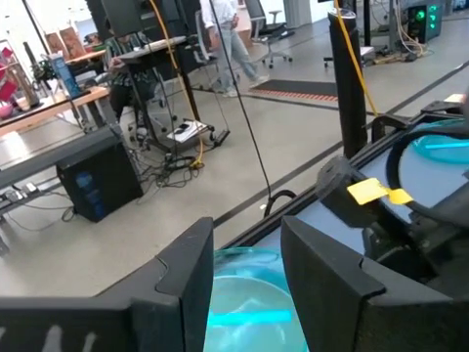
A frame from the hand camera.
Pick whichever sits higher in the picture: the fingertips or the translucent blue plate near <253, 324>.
the fingertips
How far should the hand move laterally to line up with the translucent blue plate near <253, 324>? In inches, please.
right 1.1 in
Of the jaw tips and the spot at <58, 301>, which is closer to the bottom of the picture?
the spot at <58, 301>
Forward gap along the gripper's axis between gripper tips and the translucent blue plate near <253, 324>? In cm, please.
15.7 cm
